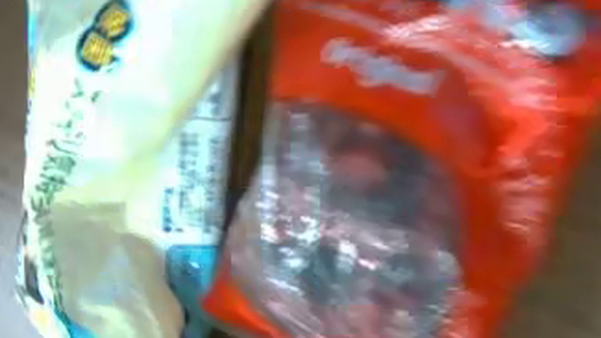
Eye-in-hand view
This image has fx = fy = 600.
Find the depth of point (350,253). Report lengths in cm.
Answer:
17.5cm.
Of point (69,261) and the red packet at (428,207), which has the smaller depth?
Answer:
The red packet at (428,207).
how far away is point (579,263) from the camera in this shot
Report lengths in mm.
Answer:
170mm.
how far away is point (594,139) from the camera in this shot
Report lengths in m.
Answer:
0.164m.
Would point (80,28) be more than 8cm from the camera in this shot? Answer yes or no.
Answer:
Yes.
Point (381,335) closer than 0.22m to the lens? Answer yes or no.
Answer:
Yes.
